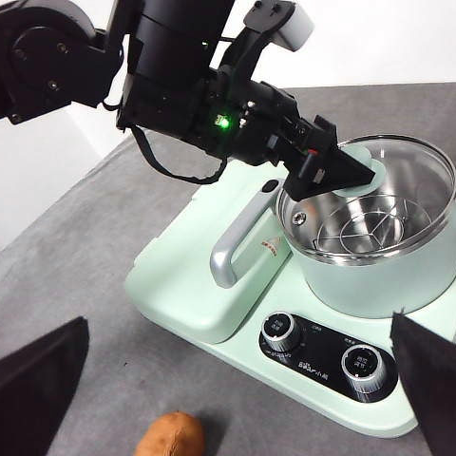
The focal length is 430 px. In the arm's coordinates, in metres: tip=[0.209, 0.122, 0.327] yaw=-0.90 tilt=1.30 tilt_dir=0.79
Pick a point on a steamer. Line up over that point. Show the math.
Steamer: pixel (374, 275)
Going straight down, the gripper lands: below the image
Offset right in the image ≈ 0.043 m
Offset up in the image ≈ 0.171 m
Image right, in the arm's axes = (cos(yaw), sin(yaw)) = (cos(-0.90), sin(-0.90)) = (0.622, -0.783)
Image up, in the arm's axes = (-sin(yaw), cos(yaw)) = (0.783, 0.622)
Move = offset right × image right + offset up × image up = 0.043 × (0.622, -0.783) + 0.171 × (0.783, 0.622) = (0.161, 0.073) m
Target = tip + move = (0.209, 0.122) + (0.161, 0.073) = (0.370, 0.195) m
Length of the move = √(0.161² + 0.073²) = 0.177 m
Lined up before moving (within 0.02 m)? 0.177 ≥ 0.02, so no
